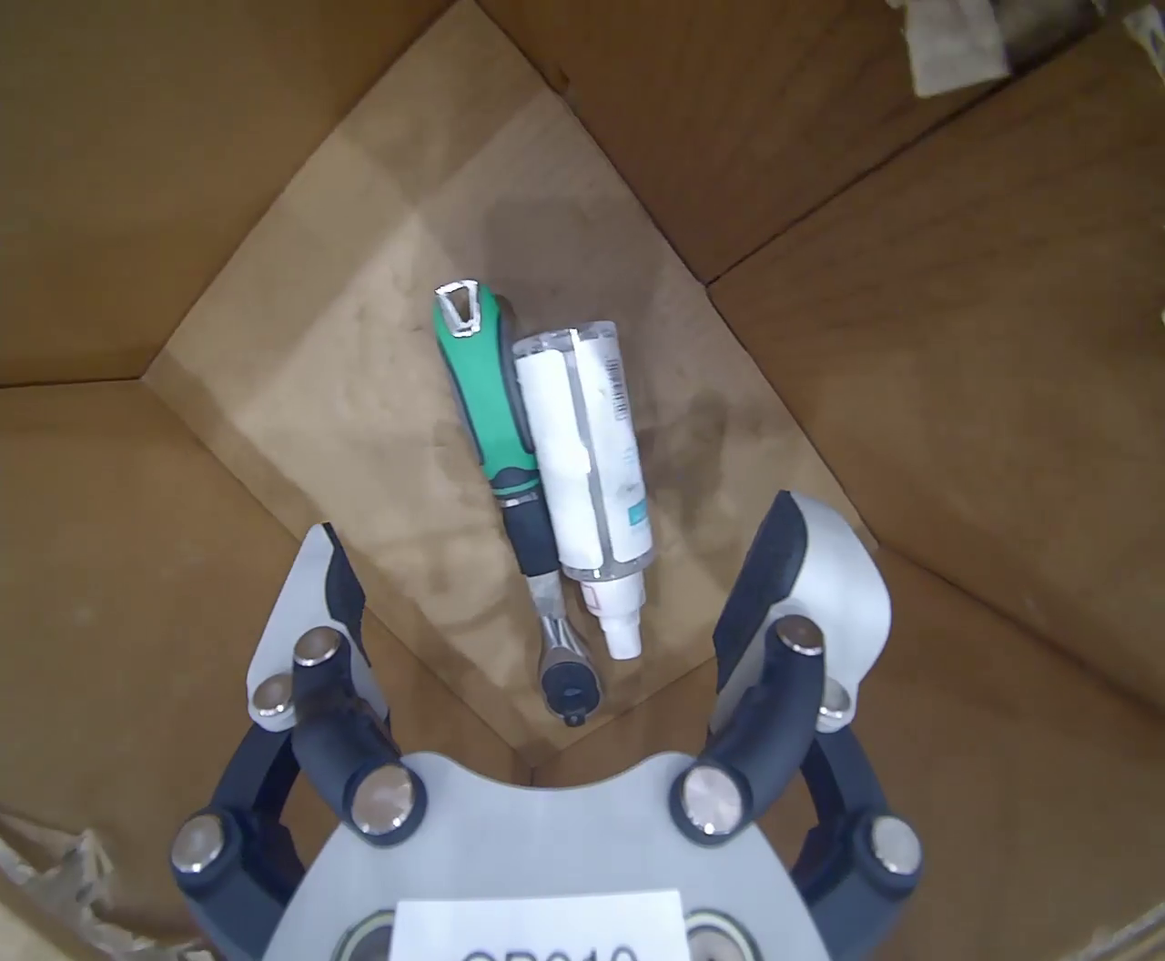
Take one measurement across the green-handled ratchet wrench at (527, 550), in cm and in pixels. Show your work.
Actual size ≈ 20.4 cm
Edges: (462, 280), (570, 726)
Size in the image = √((570 − 462)² + (726 − 280)²) = 459 px
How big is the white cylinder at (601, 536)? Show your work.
Actual size ≈ 13.9 cm
Edges: (562, 330), (624, 658)
Size in the image = √((624 − 562)² + (658 − 330)²) = 334 px
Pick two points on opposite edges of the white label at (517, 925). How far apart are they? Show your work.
Actual size ≈ 3.2 cm
Edges: (394, 925), (684, 925)
Size in the image = 684 − 394 = 290 px
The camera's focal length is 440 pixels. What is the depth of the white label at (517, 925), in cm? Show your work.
Distance = focal length × actual size ÷ size in the image = 440 × 3.2 ÷ 290 = 4.9 cm
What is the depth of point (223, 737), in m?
0.146
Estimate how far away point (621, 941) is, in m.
0.046
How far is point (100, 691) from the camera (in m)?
0.124
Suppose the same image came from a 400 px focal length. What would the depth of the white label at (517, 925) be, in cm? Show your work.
Distance = focal length × actual size ÷ size in the image = 400 × 3.2 ÷ 290 = 4.4 cm
